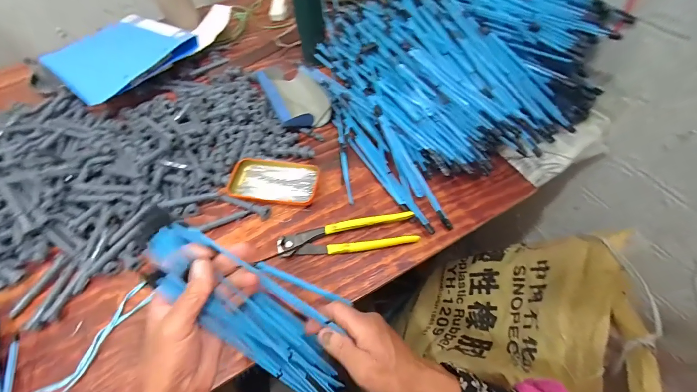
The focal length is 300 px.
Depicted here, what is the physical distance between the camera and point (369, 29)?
52.2 centimetres

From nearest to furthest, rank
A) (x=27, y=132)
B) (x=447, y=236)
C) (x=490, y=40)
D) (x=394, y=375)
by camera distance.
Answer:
(x=394, y=375) → (x=447, y=236) → (x=490, y=40) → (x=27, y=132)

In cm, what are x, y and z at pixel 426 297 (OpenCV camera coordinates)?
(23.1, 30.0, 89.4)

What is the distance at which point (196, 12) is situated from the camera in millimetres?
829

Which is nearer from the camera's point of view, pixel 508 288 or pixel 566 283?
pixel 566 283

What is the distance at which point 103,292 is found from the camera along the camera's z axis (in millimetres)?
441

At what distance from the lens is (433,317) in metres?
0.83

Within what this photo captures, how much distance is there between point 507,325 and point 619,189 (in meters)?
0.35

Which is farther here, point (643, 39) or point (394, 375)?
point (643, 39)

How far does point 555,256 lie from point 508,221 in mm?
403

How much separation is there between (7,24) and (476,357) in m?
2.12

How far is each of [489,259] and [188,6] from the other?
1.03 meters

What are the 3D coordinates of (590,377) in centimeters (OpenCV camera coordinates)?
(32.9, 24.7, 41.2)

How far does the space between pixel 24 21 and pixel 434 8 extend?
5.990 ft

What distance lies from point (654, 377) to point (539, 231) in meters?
0.49

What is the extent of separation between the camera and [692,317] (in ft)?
2.06

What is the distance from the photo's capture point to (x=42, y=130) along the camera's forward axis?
1.952 ft

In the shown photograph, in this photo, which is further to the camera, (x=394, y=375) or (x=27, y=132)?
(x=27, y=132)

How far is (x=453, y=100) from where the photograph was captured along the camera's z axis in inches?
18.87

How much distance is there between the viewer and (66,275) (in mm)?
453

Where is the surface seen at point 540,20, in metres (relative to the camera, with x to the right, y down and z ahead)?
(0.300, -0.275, 0.475)

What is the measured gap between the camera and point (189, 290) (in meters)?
0.27

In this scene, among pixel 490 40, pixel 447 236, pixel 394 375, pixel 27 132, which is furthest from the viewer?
pixel 27 132
